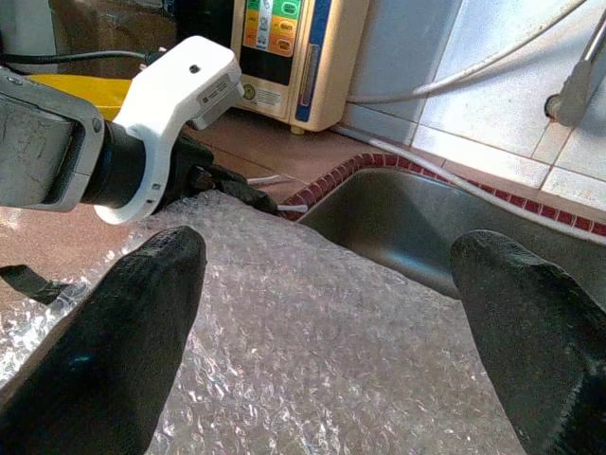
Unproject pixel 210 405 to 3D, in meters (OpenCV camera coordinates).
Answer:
(-0.033, 0.066, 0.138)

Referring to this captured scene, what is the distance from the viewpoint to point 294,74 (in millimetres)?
440

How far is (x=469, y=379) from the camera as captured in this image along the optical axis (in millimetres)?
161

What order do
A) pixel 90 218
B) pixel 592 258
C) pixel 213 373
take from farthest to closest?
pixel 592 258
pixel 90 218
pixel 213 373

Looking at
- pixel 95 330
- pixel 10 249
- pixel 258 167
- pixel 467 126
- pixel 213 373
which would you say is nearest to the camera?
pixel 95 330

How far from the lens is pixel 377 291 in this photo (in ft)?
0.64

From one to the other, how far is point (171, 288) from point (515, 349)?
0.07 m

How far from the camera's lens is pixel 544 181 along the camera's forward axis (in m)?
0.51

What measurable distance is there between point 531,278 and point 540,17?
1.699ft

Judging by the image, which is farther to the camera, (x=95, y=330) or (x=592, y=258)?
(x=592, y=258)

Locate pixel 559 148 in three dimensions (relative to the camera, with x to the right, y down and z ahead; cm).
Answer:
(33.8, -9.9, 49.2)

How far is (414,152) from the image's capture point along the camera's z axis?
0.55 meters

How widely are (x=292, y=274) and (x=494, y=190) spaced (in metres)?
0.39

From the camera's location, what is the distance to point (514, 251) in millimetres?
81

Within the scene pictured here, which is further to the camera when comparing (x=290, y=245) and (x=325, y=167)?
(x=325, y=167)

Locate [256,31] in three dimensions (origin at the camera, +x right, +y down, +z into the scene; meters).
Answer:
(-0.053, -0.223, 0.438)

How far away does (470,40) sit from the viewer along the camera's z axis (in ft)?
1.61

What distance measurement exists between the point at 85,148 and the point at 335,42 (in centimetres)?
32.3

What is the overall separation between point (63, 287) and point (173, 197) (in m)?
0.07

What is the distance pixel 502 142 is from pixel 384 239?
20.9 cm

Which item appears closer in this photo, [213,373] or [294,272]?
[213,373]

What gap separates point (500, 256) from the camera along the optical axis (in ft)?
0.27

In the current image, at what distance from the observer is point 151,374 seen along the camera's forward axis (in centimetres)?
7.0
